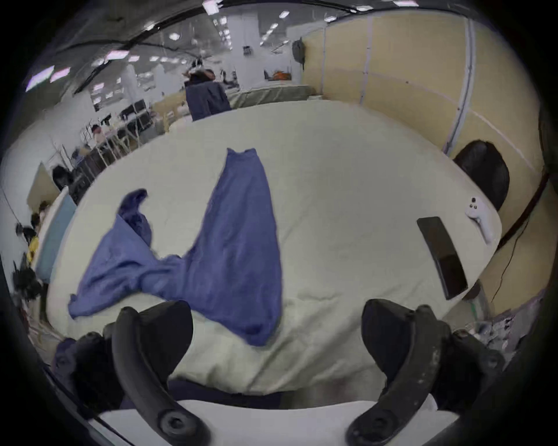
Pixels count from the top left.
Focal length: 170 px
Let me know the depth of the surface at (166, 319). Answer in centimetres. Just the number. 6.3
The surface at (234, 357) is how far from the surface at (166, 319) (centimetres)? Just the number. 15.1
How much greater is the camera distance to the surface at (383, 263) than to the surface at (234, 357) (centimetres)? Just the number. 5.3
